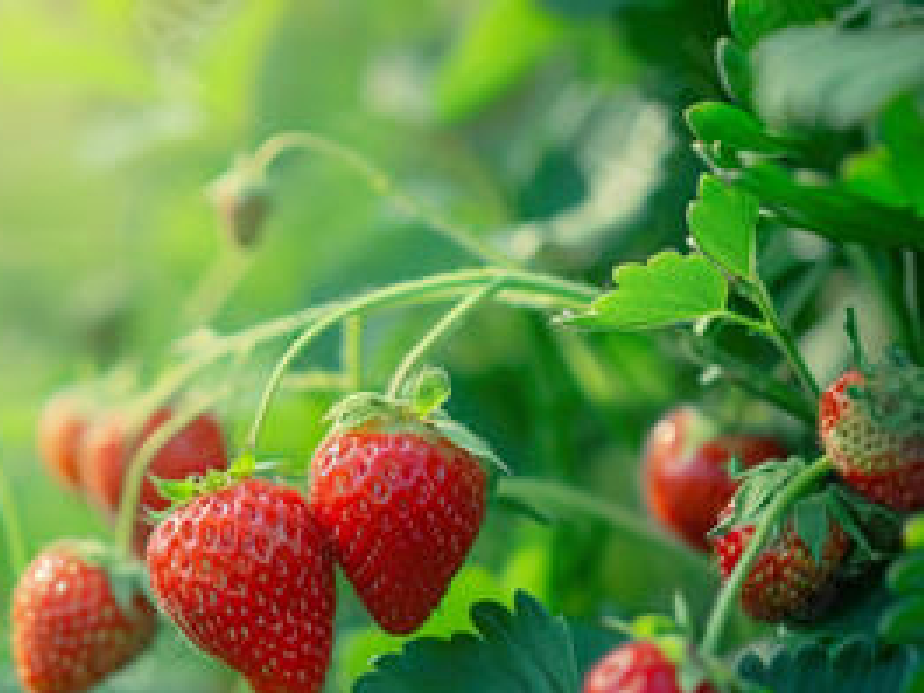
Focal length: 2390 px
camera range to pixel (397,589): 13.6 inches
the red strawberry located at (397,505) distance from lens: 13.4 inches
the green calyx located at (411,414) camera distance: 13.9 inches
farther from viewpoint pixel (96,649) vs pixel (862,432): Pixel (96,649)
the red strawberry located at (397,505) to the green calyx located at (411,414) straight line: 0.8 inches
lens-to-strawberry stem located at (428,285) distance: 14.2 inches
